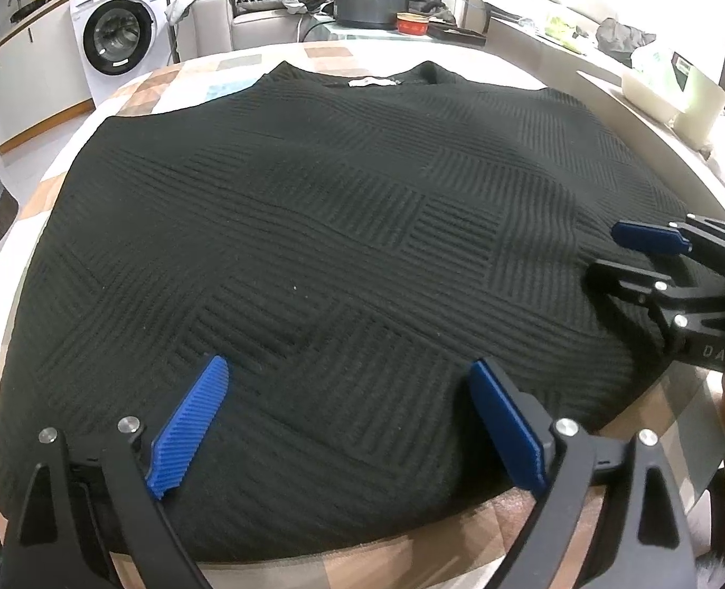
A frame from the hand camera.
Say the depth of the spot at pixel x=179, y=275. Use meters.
0.141 m.

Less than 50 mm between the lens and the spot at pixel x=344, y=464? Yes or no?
No.

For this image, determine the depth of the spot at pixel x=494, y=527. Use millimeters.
94 mm.

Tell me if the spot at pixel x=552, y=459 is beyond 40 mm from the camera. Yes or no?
Yes.

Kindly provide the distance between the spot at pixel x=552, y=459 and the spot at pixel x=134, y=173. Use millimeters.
279 mm.

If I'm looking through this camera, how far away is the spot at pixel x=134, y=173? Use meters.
0.185 m.

